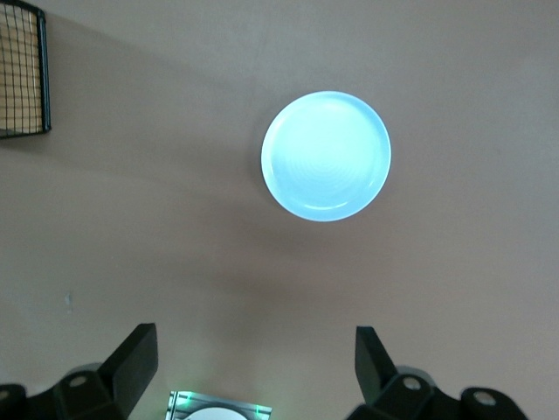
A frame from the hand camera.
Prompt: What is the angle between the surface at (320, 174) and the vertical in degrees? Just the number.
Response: 89

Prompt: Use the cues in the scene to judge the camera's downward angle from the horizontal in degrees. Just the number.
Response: 72

